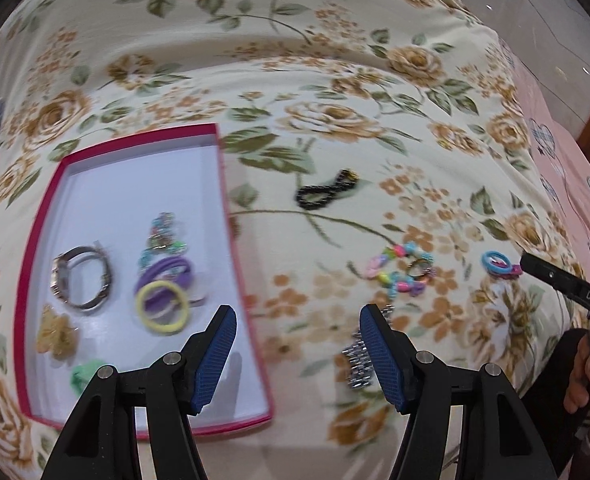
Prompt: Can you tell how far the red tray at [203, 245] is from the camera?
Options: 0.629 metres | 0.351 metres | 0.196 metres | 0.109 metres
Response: 0.196 metres

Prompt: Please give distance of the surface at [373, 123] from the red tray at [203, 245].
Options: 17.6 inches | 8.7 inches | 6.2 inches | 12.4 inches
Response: 12.4 inches

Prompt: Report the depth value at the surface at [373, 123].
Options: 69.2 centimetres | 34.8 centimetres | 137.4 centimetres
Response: 34.8 centimetres

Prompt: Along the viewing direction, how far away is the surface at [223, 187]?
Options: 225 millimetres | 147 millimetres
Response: 225 millimetres

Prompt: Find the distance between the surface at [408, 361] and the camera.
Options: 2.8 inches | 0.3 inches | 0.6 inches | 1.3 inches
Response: 2.8 inches

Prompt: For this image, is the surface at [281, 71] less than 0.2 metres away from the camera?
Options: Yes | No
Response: No

